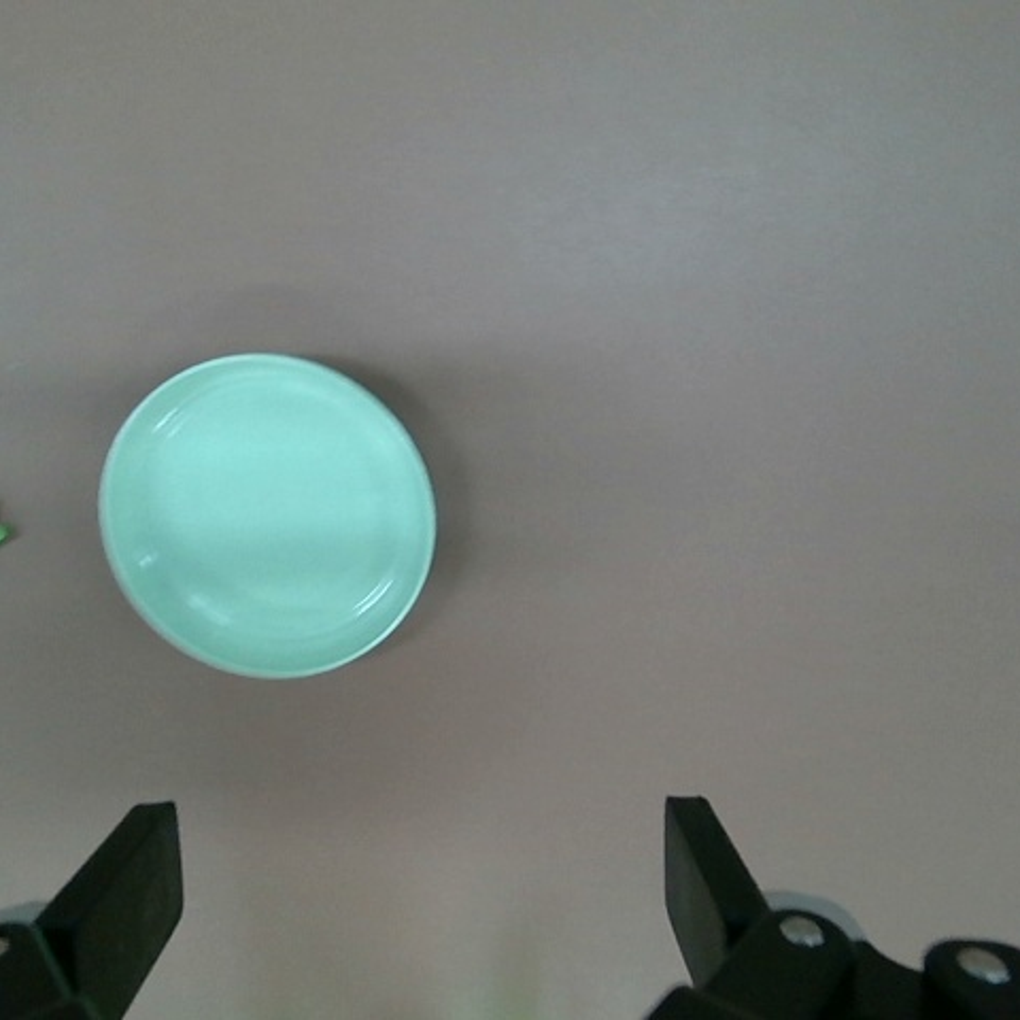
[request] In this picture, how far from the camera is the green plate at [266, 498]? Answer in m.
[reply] Around 0.507 m
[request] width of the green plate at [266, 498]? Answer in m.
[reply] Around 0.199 m
